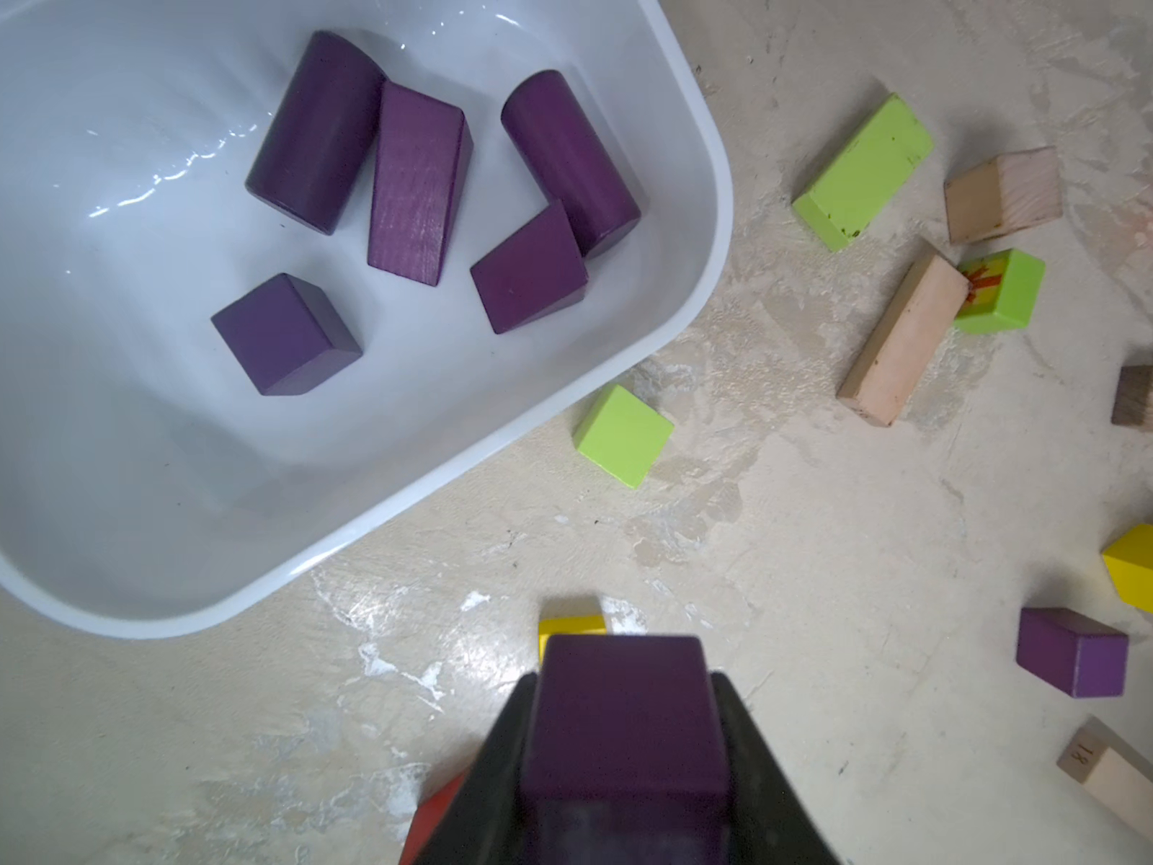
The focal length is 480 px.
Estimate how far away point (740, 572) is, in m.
0.234
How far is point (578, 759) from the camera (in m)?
0.070
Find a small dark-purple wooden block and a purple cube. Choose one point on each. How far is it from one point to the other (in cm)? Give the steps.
Small dark-purple wooden block: pixel (324, 124), depth ≈ 16.9 cm
Purple cube: pixel (285, 334), depth ≈ 17.0 cm
Gap in the image plane ≈ 7.0 cm
Depth gap = 17.0 − 16.9 = 0.1 cm
Total distance = √(gap in the image plane² + depth gap²) = √(7.0² + 0.1²) = 7.0 cm
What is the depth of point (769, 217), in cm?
22.5
